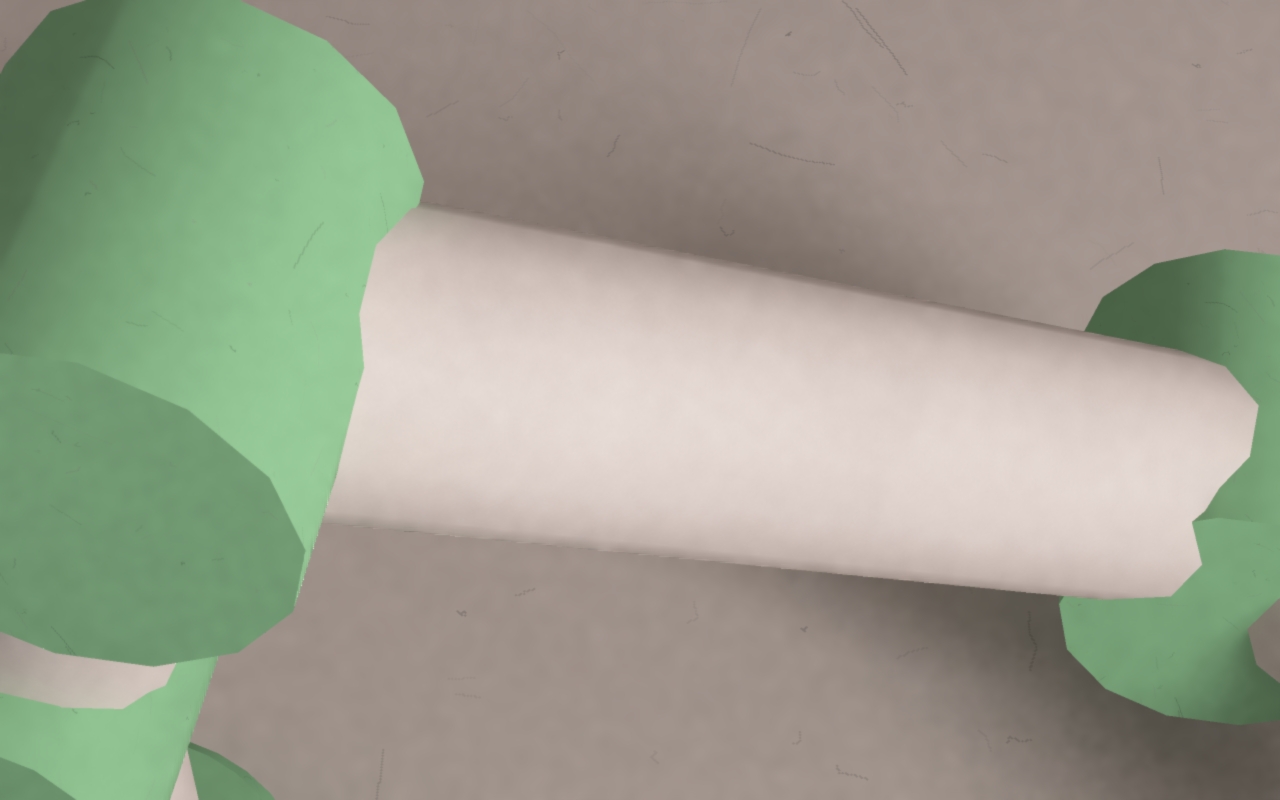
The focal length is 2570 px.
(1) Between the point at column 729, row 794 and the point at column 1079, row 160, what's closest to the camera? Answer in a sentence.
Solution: It's the point at column 729, row 794.
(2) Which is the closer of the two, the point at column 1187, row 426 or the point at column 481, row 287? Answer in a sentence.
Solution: It's the point at column 481, row 287.
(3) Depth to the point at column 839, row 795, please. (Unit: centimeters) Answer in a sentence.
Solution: The depth is 77.2cm.
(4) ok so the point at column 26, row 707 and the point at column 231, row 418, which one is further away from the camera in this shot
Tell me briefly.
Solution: Probably the point at column 26, row 707.
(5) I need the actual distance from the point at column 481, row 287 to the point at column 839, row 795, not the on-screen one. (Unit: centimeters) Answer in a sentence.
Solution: They're about 29.4cm apart.
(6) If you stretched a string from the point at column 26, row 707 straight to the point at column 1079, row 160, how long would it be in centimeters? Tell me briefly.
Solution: About 51.8cm.
